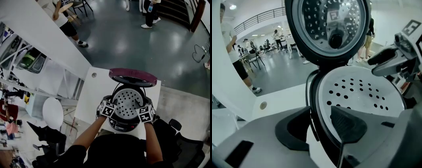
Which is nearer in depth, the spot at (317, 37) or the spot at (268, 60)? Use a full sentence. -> Looking at the spot at (317, 37) and the spot at (268, 60), the camera sits closer to the spot at (317, 37).
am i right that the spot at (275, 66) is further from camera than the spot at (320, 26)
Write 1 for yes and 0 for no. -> 1
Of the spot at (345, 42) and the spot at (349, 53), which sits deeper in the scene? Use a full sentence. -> Ranking the spot at (345, 42) and the spot at (349, 53) by depth, the farther comes out as the spot at (349, 53).
